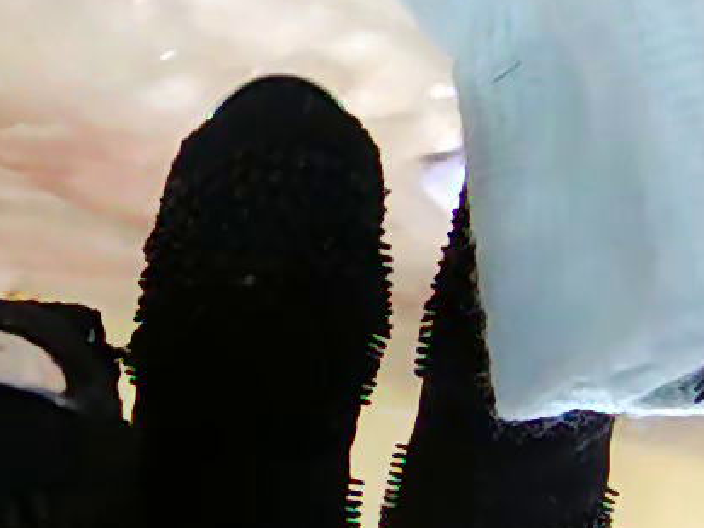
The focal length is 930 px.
The nearer to the camera, of the point at (166,45) and the point at (328,135), is the point at (328,135).
The camera depth at the point at (442,213) is 263 mm.
The 3D distance between the point at (166,45) and the point at (328,135) comes to 115 mm.
The image puts the point at (96,269) at a depth of 365 mm.
